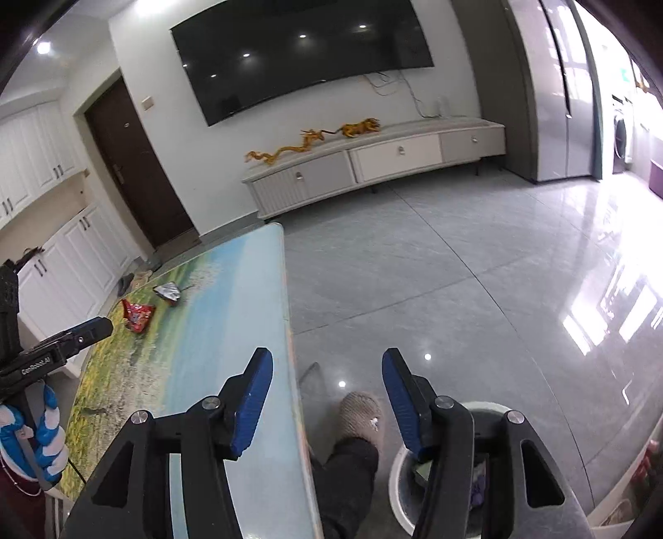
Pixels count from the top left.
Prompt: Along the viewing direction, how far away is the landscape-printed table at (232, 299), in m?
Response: 0.394 m

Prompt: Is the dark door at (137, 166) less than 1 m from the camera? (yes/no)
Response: no

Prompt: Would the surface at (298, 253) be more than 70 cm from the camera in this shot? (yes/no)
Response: yes

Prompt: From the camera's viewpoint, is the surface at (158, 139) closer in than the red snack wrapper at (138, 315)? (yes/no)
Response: no

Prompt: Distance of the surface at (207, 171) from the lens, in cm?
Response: 151.7 cm

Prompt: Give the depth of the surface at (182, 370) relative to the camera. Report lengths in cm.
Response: 30.8 cm

